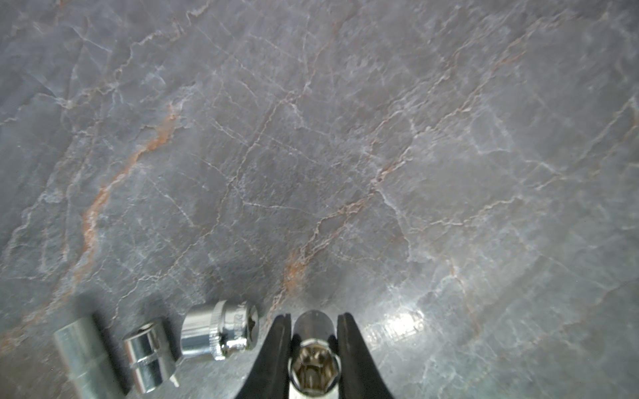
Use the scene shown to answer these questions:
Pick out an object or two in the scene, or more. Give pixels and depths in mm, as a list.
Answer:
- chrome hex socket (313,351): 78 mm

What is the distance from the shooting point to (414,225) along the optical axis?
0.119 metres

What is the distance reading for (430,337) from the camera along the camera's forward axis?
0.391 feet

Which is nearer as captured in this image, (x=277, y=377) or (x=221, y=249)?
(x=277, y=377)

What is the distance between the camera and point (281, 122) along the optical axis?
12.0cm

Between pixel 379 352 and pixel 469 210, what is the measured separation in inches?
3.38

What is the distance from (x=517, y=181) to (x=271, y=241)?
13.5cm

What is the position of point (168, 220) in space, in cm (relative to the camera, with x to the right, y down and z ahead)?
(-7.8, 1.1, 12.1)

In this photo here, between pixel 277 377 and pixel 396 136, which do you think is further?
pixel 396 136

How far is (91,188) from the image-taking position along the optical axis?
4.77 inches

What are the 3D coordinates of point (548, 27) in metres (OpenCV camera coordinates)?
(0.125, -0.085, 0.118)

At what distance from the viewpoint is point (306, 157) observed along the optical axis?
0.120 metres

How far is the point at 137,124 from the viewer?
0.121 meters

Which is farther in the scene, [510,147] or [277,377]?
[510,147]

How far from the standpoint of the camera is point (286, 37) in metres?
0.120

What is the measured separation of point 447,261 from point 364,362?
78mm

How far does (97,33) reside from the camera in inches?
4.75

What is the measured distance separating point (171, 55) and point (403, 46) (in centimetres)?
12.5
